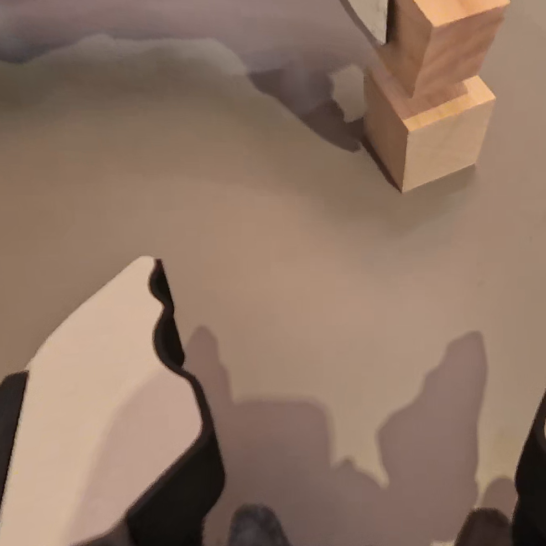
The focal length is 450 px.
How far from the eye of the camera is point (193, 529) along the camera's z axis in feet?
0.250

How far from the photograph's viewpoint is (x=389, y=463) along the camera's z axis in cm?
18.9

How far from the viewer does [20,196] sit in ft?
0.980

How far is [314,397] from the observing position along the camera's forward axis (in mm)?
210

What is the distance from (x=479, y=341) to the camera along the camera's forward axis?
0.203 m

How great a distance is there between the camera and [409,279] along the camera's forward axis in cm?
22.6

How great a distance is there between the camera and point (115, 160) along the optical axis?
299 mm

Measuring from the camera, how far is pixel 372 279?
230mm

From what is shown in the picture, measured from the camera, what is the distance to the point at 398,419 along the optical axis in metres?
0.196
